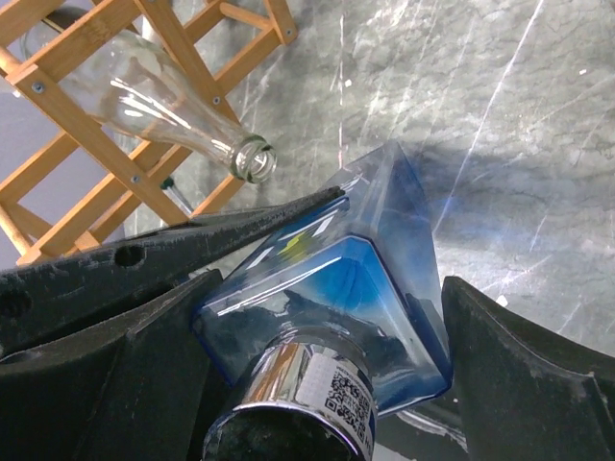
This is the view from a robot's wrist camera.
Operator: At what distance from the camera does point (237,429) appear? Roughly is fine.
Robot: 9 centimetres, roughly.
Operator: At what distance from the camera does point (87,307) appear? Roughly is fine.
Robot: 14 centimetres, roughly.
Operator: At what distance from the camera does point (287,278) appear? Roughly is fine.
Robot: 12 centimetres, roughly.
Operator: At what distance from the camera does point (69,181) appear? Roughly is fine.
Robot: 73 centimetres, roughly.
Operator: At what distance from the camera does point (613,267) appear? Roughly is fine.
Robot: 27 centimetres, roughly.
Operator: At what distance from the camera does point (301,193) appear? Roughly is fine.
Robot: 47 centimetres, roughly.
